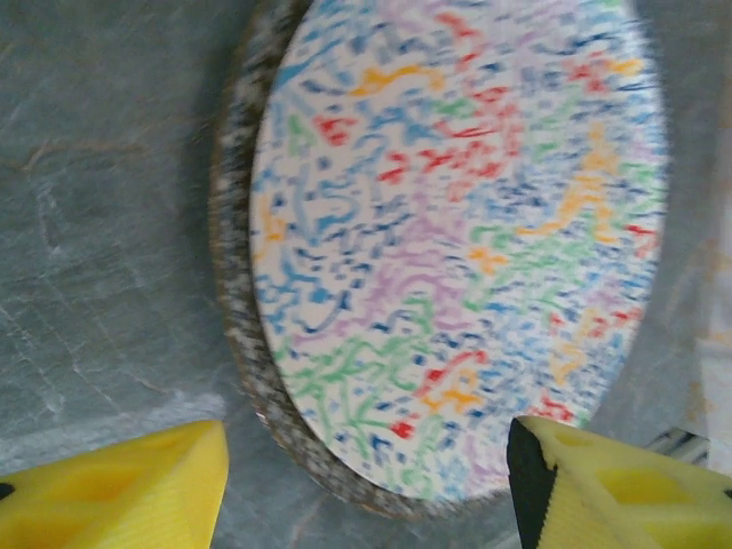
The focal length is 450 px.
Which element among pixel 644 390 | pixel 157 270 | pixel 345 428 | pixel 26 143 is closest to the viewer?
pixel 26 143

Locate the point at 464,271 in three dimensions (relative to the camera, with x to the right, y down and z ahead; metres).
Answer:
(0.045, -0.002, 0.196)

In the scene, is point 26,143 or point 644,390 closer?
point 26,143

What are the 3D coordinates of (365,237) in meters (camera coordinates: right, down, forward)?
(0.002, -0.014, 0.164)

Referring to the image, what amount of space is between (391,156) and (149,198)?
84 millimetres

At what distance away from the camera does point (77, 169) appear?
12.7cm

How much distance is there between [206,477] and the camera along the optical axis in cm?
8.6

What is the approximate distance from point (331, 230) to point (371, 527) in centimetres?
14.5

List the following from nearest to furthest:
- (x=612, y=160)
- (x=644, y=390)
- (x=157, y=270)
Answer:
(x=157, y=270), (x=612, y=160), (x=644, y=390)

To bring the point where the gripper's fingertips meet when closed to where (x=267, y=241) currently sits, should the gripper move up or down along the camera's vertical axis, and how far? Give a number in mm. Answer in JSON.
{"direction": "up", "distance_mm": 45}

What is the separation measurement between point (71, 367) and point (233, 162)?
78 millimetres

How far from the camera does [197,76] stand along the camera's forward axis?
140 mm

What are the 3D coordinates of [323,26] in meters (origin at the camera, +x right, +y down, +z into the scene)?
(-0.012, -0.078, 0.140)

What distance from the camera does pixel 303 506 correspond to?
7.35 inches

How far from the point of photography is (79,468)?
72 millimetres

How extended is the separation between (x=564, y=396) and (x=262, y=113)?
0.217m

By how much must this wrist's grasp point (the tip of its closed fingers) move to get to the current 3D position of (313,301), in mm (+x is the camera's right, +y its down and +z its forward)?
(-17, -26, 61)

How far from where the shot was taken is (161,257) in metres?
0.143

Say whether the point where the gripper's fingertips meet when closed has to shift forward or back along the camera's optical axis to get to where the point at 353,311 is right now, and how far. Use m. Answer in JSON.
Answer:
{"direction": "forward", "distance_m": 0.073}

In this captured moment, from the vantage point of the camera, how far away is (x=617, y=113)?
0.240 m

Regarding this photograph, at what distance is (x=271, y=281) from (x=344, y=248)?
0.104 feet

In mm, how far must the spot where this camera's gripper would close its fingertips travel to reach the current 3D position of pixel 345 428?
77

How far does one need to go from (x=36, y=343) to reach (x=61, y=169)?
50mm

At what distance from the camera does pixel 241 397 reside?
16.5cm

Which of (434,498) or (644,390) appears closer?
(434,498)

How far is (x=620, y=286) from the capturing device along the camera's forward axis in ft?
0.876

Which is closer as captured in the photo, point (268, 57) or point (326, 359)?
point (268, 57)
